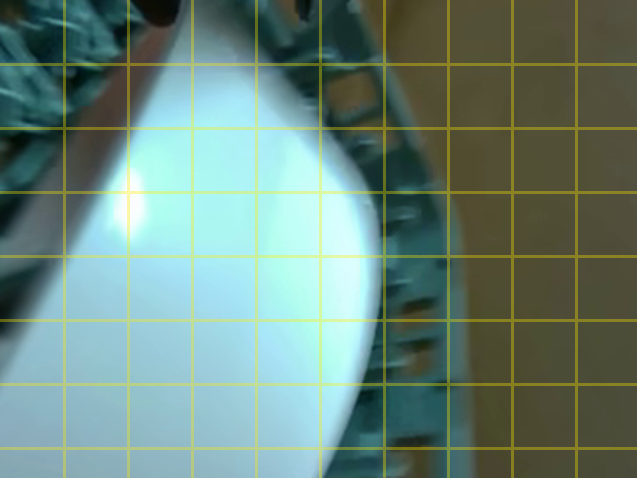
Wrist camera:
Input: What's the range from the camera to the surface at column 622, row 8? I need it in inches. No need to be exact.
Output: 26 inches.
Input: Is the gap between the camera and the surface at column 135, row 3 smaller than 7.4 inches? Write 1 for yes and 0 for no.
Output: 1
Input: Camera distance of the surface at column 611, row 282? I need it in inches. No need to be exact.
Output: 17 inches.
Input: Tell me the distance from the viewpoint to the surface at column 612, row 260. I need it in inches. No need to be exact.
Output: 17 inches.
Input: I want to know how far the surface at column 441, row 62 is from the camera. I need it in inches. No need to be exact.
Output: 31 inches.
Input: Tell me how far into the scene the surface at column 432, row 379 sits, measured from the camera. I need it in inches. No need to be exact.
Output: 14 inches.
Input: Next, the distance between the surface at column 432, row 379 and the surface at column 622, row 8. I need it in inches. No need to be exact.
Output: 20 inches.
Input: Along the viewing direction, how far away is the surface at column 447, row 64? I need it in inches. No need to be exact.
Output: 30 inches.
